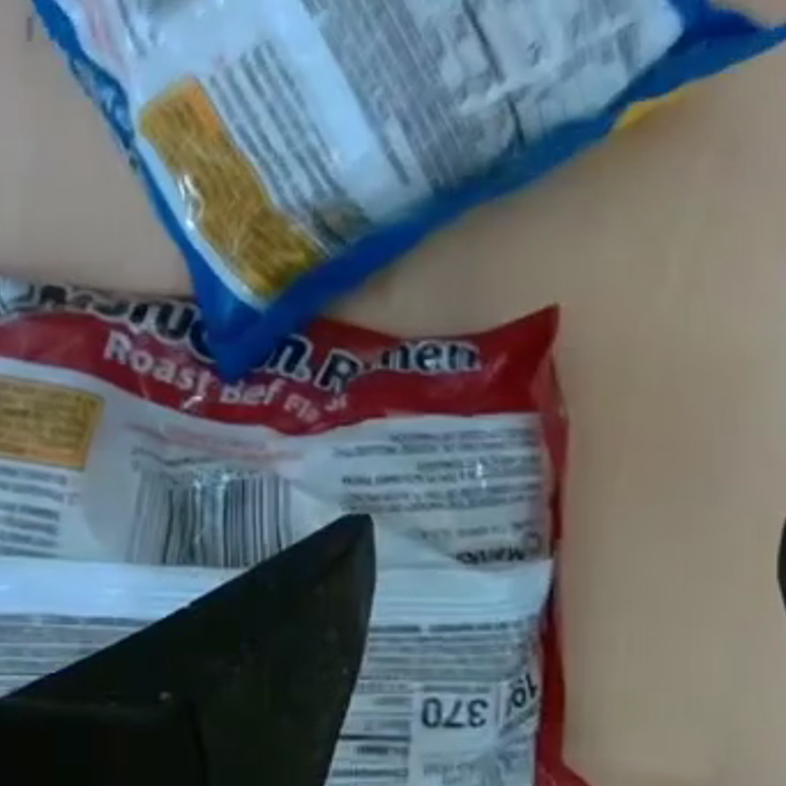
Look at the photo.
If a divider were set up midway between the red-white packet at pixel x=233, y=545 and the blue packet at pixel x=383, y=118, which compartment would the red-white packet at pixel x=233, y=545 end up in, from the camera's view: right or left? left
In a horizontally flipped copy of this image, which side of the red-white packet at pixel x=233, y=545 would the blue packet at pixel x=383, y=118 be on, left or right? left
